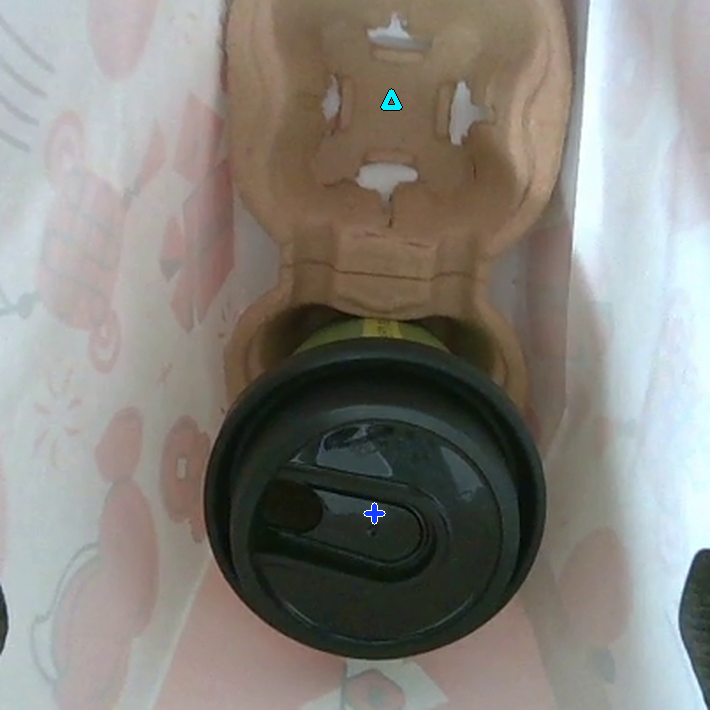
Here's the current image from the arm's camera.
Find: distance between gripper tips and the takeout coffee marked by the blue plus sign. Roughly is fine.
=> The takeout coffee marked by the blue plus sign sits 78 millimetres from the gripper's fingertips.
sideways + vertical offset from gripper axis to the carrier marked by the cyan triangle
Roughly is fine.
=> For the TCP to aim directly at the carrier marked by the cyan triangle, the required in-plane correction is 21 millimetres to the right and 36 millimetres up.
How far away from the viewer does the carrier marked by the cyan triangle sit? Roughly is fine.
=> Looking through the camera, the carrier marked by the cyan triangle is about 258 millimetres away.
